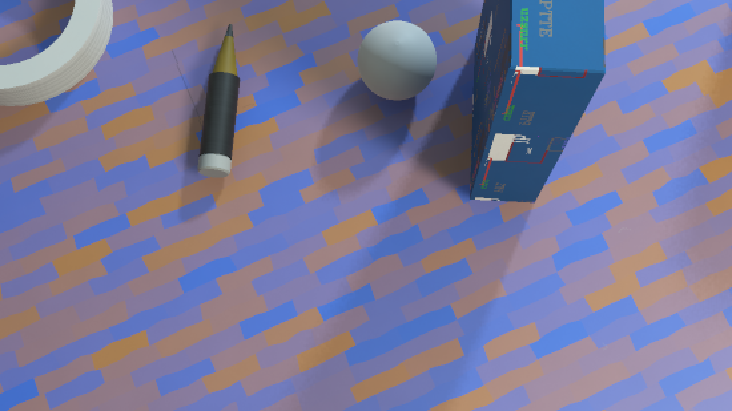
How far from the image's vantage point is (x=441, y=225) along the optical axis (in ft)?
1.590

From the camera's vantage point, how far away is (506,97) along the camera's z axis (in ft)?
1.149

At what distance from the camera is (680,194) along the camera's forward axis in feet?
1.593

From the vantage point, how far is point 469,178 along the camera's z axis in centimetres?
49.1

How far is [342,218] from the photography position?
0.487 meters

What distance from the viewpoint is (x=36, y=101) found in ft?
1.668

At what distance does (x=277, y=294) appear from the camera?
47.7 cm

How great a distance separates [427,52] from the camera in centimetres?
47.4

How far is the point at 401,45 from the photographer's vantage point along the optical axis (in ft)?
1.532
